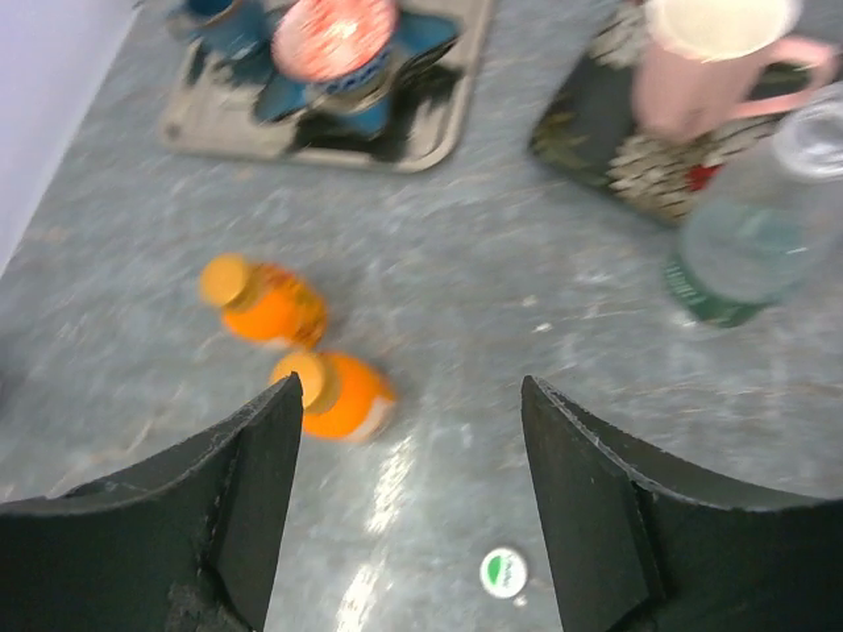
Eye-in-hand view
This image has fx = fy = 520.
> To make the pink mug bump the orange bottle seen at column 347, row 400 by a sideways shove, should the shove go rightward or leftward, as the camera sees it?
Leftward.
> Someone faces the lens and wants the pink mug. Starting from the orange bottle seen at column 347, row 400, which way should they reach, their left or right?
Left.
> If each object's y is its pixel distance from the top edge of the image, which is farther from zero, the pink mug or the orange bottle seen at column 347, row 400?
The orange bottle.
